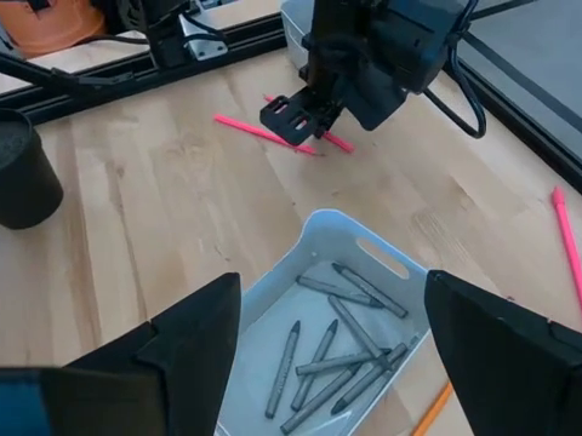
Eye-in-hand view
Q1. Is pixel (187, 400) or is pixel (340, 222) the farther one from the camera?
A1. Pixel (340, 222).

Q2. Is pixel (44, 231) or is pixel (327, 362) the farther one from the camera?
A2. Pixel (44, 231).

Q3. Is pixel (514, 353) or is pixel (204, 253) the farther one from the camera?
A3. Pixel (204, 253).

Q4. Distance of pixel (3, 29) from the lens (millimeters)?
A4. Approximately 1912 mm.

